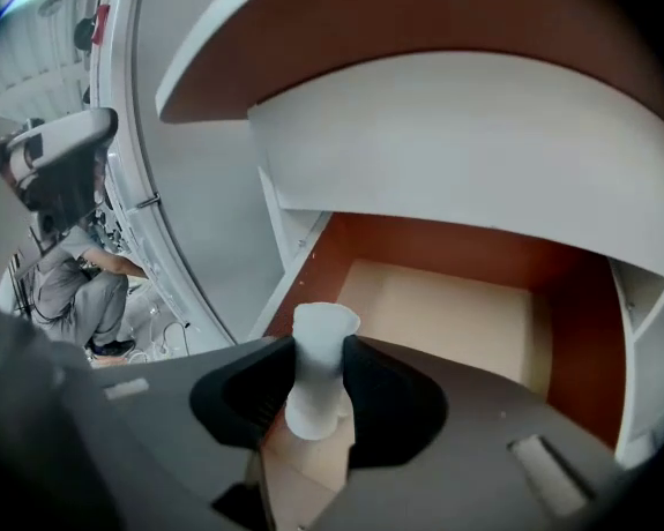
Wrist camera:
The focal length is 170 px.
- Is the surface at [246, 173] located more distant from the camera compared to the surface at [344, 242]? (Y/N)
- Y
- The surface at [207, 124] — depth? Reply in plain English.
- The surface at [207, 124] appears at a camera distance of 0.307 m.
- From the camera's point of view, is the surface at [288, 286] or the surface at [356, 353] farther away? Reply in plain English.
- Comparing the surface at [288, 286] and the surface at [356, 353], the more distant object is the surface at [288, 286].
